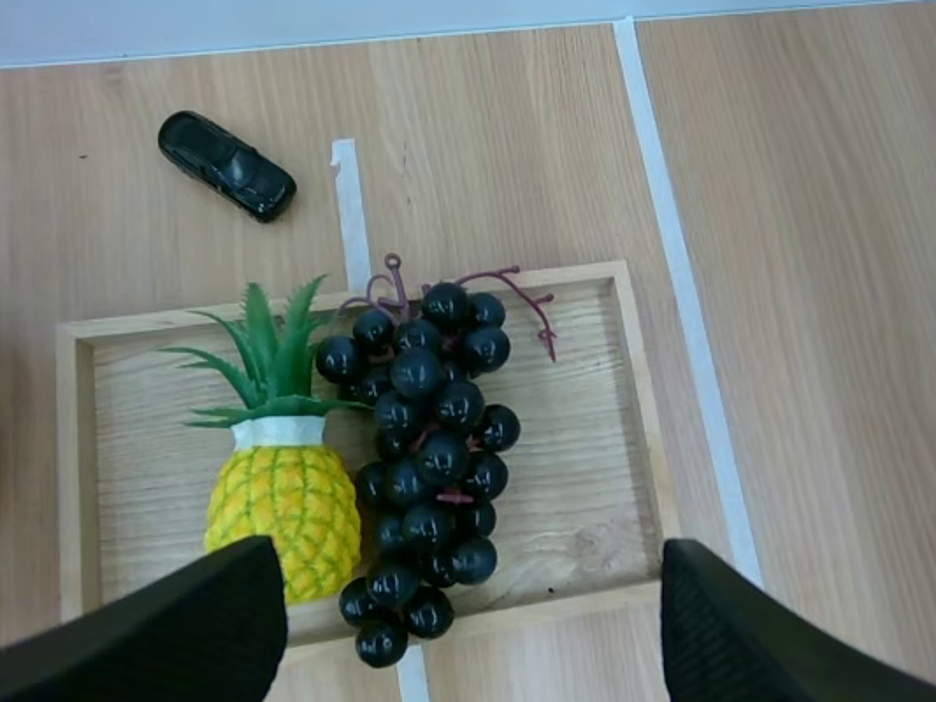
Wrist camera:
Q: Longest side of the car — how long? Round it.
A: Approximately 0.07 m
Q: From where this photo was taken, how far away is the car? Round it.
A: Approximately 0.33 m
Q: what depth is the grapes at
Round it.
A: Approximately 0.27 m
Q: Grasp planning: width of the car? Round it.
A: Approximately 0.03 m
